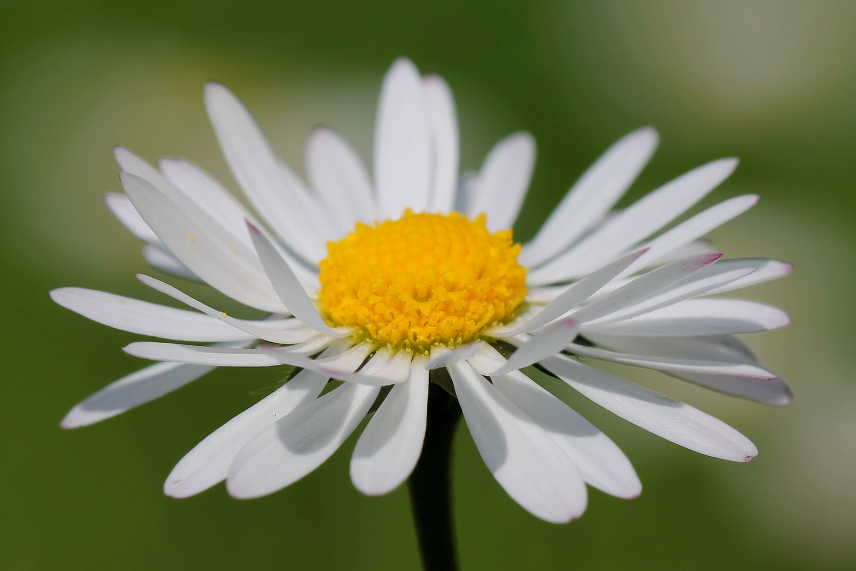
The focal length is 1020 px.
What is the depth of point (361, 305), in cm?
3.4
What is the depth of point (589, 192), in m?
0.040
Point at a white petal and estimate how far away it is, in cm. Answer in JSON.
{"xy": [654, 412], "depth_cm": 3.0}
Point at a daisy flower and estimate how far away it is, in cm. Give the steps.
Location: (431, 305)
Edge pixels: (56, 290), (781, 326)
Apparent span = sqrt((781 - 56)^2 + (326 - 290)^2) = 726 px
Real span ≈ 2.3 cm
Depth = focal length * real span / apparent span = 1020 * 2.3 / 726 = 3.2 cm
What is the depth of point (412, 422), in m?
0.029
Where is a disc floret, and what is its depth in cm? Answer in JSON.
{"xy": [423, 279], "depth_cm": 3.3}
